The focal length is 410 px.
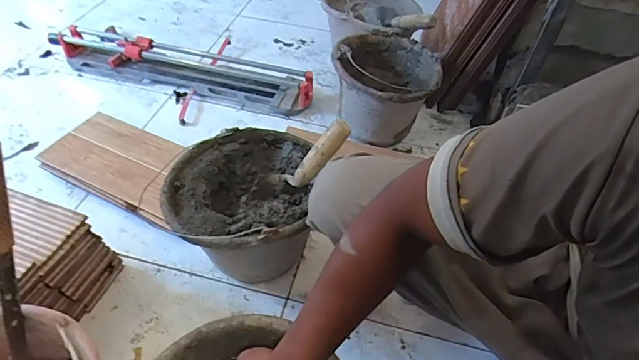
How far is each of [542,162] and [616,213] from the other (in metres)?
0.048

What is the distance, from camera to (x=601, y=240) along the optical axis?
0.228 metres

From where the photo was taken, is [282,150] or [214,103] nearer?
[282,150]

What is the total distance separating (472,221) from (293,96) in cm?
86.3

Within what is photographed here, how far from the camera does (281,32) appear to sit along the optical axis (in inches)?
56.26

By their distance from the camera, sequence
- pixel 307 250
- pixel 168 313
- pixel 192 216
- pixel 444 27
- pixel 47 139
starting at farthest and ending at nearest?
pixel 444 27, pixel 47 139, pixel 307 250, pixel 168 313, pixel 192 216

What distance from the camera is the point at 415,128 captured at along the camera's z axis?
1122 mm

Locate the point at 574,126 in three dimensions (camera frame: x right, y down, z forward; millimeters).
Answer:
(141, -30, 224)

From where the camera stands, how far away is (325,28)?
1.427 meters

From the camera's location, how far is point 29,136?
102.6 centimetres

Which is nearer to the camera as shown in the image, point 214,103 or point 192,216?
point 192,216

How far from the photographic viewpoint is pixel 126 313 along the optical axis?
73.2 centimetres

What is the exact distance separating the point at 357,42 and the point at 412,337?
74.5 cm

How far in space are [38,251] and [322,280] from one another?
18.11 inches

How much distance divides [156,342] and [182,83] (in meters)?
0.740

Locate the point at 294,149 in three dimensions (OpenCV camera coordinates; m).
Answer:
(-0.048, -0.058, 0.772)

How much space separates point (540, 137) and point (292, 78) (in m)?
0.956

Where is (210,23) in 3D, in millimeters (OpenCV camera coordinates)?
(-393, -562, 1460)

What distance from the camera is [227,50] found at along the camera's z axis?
1309 mm

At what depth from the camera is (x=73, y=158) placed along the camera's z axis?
924mm

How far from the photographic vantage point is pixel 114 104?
1.120 metres

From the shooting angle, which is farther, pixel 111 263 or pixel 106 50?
pixel 106 50

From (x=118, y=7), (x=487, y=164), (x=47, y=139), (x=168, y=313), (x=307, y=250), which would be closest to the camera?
(x=487, y=164)
